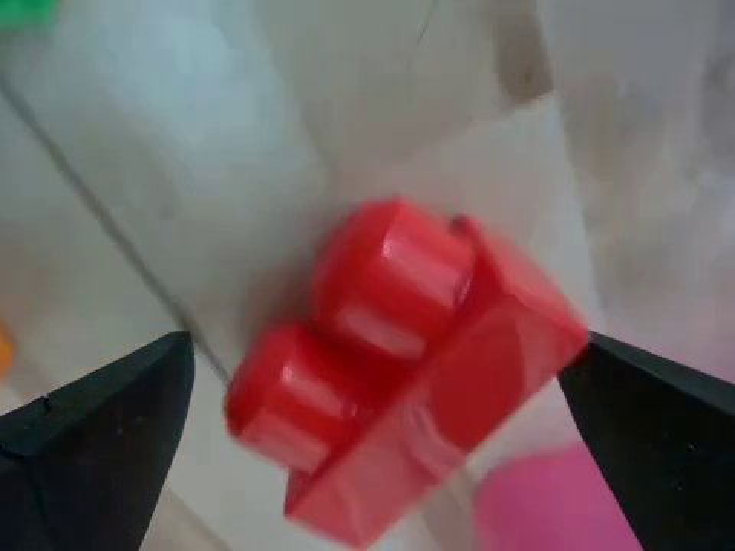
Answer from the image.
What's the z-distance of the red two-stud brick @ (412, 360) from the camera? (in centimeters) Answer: Somewhere near 8.4 cm.
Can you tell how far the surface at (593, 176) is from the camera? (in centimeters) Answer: I'd estimate 10.3 cm.
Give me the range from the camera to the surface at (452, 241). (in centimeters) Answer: Looks like 8.6 cm.
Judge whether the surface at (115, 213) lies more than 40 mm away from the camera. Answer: yes
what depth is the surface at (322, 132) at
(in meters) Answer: Its depth is about 0.092 m.
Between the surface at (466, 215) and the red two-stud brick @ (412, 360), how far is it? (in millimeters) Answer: Around 35 mm, point to point.
